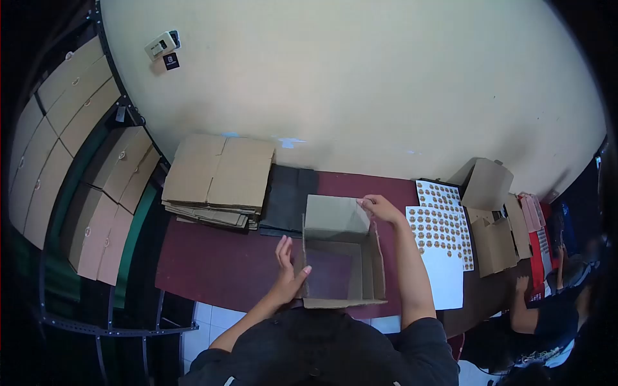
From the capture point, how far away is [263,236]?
0.748m

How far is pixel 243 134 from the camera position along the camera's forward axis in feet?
2.496

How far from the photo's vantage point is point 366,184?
3.007 ft

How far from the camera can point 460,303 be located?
58.1 cm

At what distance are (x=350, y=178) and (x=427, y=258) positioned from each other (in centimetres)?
51.8

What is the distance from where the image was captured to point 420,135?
2.403 ft

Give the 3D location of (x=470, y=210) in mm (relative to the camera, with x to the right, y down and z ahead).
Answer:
(899, 83, 858)

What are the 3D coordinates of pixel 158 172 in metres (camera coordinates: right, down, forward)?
(-0.935, -0.143, 0.921)

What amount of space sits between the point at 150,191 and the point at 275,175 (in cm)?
86.3

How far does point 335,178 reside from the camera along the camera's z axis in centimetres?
91.7

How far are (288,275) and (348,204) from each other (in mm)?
266

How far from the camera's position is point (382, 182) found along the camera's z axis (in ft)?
3.046

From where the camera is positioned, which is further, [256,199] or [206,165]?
[206,165]

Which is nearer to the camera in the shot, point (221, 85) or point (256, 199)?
point (256, 199)

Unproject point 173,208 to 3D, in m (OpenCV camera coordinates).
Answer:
(-0.575, 0.053, 0.669)

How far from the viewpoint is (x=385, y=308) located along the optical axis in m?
0.617

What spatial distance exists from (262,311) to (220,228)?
1.428 feet

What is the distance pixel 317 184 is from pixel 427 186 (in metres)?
0.574

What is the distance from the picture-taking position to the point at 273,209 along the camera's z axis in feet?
2.527

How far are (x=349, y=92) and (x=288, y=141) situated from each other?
0.320 metres
